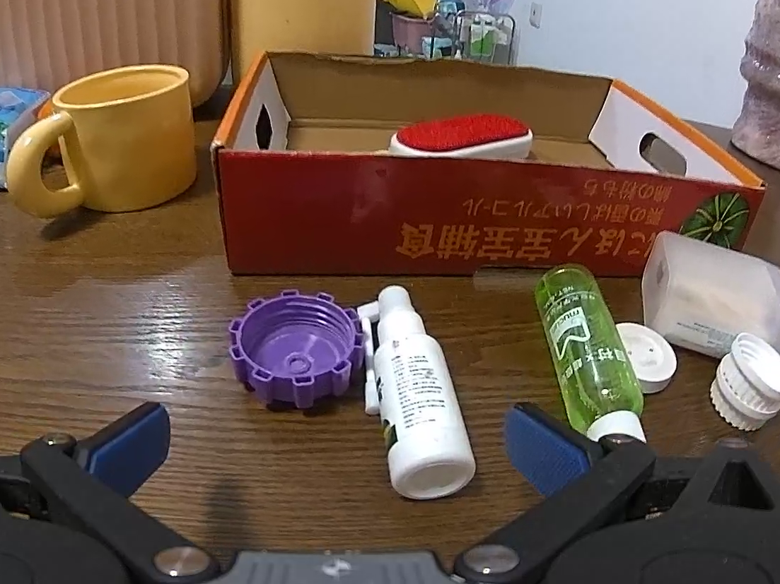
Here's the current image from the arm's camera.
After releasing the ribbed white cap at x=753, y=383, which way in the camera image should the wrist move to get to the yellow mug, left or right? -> left
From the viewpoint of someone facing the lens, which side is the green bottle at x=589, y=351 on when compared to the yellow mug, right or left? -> left
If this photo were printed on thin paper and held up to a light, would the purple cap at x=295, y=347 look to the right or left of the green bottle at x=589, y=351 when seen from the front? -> left
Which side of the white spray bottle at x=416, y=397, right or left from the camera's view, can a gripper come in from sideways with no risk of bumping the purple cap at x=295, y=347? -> right
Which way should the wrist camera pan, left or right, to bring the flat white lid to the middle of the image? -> right
